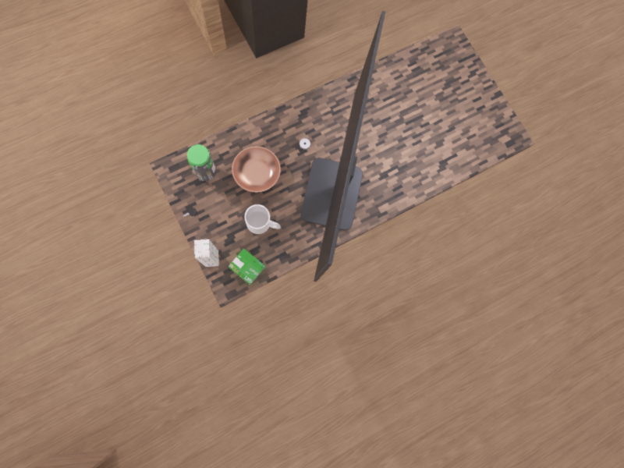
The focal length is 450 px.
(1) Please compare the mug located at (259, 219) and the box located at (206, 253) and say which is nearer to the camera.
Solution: The box.
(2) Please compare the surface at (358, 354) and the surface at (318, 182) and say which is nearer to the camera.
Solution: The surface at (318, 182).
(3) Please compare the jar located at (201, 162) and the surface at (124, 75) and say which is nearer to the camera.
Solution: The jar located at (201, 162).
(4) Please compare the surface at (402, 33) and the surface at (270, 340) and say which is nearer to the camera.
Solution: The surface at (270, 340).
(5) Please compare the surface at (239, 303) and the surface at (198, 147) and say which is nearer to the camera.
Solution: The surface at (198, 147).
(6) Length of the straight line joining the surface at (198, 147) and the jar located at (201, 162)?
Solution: 0.05 m.
